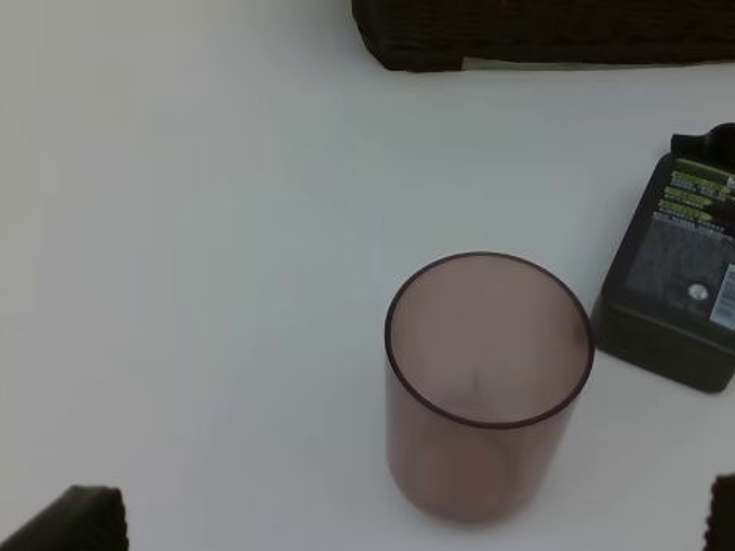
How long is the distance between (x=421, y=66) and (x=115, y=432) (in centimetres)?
24.8

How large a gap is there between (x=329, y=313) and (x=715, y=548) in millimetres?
307

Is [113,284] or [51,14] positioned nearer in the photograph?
[113,284]

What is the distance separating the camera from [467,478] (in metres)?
0.320

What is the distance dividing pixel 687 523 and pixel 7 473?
261 mm

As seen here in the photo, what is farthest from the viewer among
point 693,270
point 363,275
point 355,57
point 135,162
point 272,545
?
point 355,57

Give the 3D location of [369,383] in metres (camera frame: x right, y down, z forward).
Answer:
(0.001, 0.045, 0.398)

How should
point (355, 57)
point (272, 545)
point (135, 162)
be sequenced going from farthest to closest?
point (355, 57) → point (135, 162) → point (272, 545)

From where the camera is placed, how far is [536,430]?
28.7 centimetres

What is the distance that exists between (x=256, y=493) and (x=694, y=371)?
0.183 meters

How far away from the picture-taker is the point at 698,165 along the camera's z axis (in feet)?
1.416

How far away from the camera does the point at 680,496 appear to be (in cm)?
36.8

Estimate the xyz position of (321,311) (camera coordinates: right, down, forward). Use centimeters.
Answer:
(-2.0, 1.6, 42.0)

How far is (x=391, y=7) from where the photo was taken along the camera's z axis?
0.464 meters

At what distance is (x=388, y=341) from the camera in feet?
0.981

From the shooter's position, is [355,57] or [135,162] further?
[355,57]

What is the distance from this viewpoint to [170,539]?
0.358 m

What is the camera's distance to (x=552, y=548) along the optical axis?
0.356m

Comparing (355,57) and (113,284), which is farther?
(355,57)

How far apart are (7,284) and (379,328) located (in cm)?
16.6

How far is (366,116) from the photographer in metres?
0.493

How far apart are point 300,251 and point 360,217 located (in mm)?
35

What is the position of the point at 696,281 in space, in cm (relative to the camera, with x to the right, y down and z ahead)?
(13.6, 0.3, 39.1)
